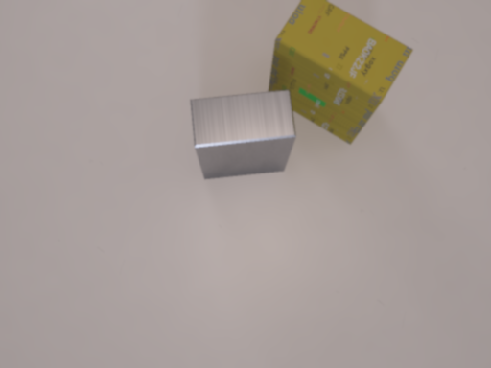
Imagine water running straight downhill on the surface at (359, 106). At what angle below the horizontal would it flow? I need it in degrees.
90
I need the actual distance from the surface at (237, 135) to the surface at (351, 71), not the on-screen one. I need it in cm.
6
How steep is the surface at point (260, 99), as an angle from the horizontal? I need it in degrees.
0
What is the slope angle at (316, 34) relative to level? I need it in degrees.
0
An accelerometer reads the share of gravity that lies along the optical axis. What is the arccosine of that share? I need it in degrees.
11
